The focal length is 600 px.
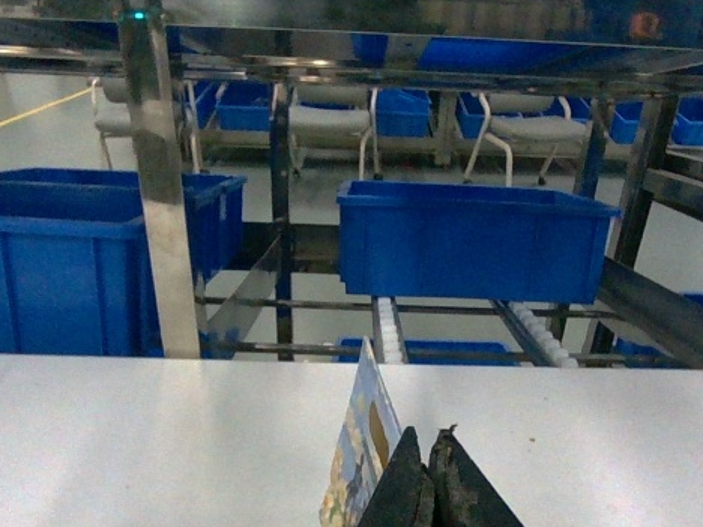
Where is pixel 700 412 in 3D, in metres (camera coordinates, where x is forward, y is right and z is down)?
(0.555, 0.333, 0.142)

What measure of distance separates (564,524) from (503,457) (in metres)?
0.08

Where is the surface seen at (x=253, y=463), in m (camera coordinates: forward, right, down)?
(0.486, -0.080, 0.164)

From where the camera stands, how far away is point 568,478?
0.47 m

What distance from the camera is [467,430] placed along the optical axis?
1.720 ft

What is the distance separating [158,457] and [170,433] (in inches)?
1.14

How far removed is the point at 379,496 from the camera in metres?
0.08

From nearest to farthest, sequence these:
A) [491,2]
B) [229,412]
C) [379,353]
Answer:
[491,2] → [229,412] → [379,353]

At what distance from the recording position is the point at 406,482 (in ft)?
0.27

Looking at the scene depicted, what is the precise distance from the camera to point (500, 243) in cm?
102.1

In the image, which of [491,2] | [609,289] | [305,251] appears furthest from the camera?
[305,251]

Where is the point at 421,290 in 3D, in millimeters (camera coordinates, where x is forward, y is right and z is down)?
(1047, 122, 48)

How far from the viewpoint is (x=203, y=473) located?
1.556 feet

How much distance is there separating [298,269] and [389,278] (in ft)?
1.17

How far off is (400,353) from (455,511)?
2.350 feet

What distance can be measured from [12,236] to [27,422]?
22.3 cm

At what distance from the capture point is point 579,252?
1.03 metres

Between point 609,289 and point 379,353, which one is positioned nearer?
point 379,353

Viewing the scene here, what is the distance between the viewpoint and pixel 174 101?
0.52m

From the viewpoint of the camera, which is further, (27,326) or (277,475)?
(27,326)

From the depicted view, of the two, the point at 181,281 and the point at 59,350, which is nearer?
the point at 181,281

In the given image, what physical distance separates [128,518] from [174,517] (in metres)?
0.03

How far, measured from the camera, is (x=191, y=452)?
1.628ft
